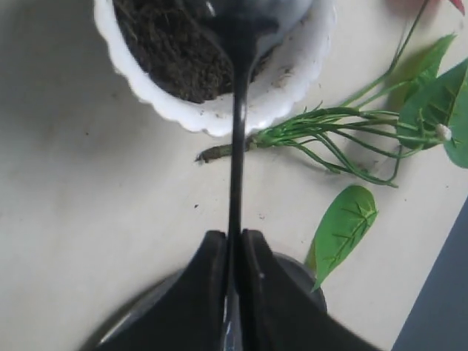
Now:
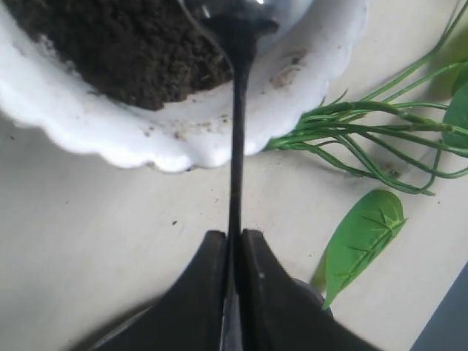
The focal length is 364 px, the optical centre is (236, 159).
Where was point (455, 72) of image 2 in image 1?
[405, 89]
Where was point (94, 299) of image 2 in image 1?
[135, 268]
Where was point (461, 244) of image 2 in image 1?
[430, 239]
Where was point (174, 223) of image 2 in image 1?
[196, 206]
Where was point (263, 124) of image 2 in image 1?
[270, 109]
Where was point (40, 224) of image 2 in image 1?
[100, 202]
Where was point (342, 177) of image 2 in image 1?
[323, 174]
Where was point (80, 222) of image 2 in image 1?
[128, 202]
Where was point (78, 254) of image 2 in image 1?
[126, 228]
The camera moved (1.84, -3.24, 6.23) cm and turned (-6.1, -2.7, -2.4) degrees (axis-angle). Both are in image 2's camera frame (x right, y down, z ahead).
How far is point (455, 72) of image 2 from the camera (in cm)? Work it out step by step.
Match in image 1: (405, 89)
Lens distortion: small
Without the rotation = (405, 89) rotated by (6.1, 2.7, 2.4) degrees = (435, 54)
Shift in x = 435 − 455 = -20 px
Pixels from centre = 435 − 236 = 199 px
Depth = (focal length × move right − pixels from centre × move ahead) ÷ shift = (364 × 1.84 − 199 × 6.23) ÷ (-20) = (669.76 − 1239.77) ÷ (-20) = -570.01 ÷ (-20) = 28.5 cm
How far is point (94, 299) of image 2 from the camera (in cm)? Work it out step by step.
Match in image 1: (135, 268)
Lens distortion: small
Without the rotation = (135, 268) rotated by (6.1, 2.7, 2.4) degrees = (152, 222)
Shift in y = 222 − 299 = -77 px
Pixels from centre = 222 − 159 = 63 px
Depth = (focal length × move down − pixels from centre × move ahead) ÷ shift = (364 × (-3.24) − 63 × 6.23) ÷ (-77) = (-1179.36 − 392.49) ÷ (-77) = -1571.85 ÷ (-77) = 20.4 cm
